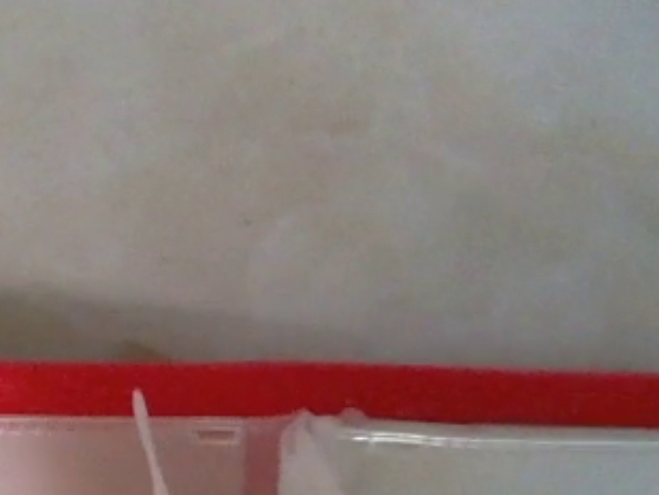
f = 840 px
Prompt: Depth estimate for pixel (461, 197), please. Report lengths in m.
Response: 0.101 metres.

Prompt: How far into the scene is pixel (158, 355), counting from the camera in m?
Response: 0.097 metres.

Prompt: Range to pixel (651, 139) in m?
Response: 0.103 metres.

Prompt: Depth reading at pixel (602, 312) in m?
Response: 0.103 metres.

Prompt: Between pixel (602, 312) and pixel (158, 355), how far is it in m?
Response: 0.053 metres.

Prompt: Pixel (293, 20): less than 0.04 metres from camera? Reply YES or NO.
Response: NO.

